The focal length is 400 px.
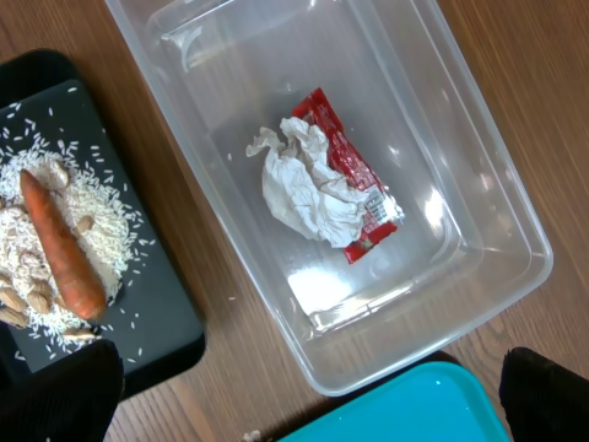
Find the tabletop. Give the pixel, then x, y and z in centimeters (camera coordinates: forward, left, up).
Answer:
(588, 100), at (36.7, -28.3, 11.6)

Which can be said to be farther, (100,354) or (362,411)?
(362,411)

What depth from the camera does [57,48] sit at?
347mm

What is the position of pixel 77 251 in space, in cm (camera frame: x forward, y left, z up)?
(33.2, 17.6, -2.5)

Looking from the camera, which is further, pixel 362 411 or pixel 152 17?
pixel 362 411

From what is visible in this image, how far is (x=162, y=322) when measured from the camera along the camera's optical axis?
353 mm

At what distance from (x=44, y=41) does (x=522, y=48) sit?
0.427 meters

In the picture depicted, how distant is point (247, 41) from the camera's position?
349 millimetres

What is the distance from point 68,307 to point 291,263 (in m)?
0.183

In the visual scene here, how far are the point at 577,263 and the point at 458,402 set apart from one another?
0.176 m

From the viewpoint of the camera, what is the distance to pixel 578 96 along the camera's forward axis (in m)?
0.367

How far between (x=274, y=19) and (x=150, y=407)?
35.8 centimetres

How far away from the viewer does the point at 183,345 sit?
0.354 m

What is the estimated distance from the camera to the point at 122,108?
350 mm

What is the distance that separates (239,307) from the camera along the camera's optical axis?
35.7cm

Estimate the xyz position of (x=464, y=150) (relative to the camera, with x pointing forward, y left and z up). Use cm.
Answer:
(29.4, -12.8, 5.3)

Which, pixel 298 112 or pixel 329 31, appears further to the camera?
pixel 329 31

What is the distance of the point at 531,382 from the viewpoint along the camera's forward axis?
80 mm
